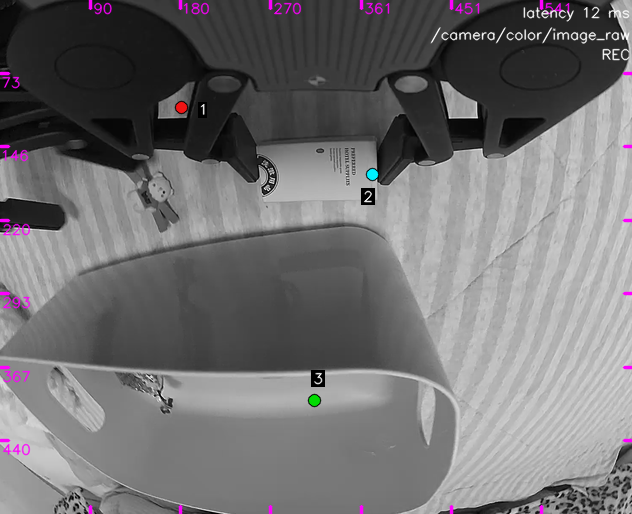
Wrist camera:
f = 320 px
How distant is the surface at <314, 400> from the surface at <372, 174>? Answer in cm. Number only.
21.4
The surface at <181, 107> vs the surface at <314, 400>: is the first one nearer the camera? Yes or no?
yes
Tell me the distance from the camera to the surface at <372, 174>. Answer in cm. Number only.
14.0
